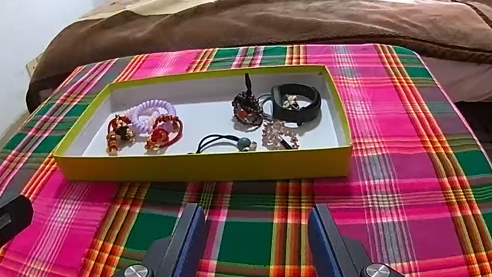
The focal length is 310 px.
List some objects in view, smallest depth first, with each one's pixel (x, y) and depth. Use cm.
1. black cord bracelet: [244, 143], 28.4 cm
2. red bracelet: [159, 139], 30.2 cm
3. red bracelet: [119, 127], 31.5 cm
4. black wristband: [279, 93], 32.8 cm
5. yellow-green shallow box: [202, 100], 37.1 cm

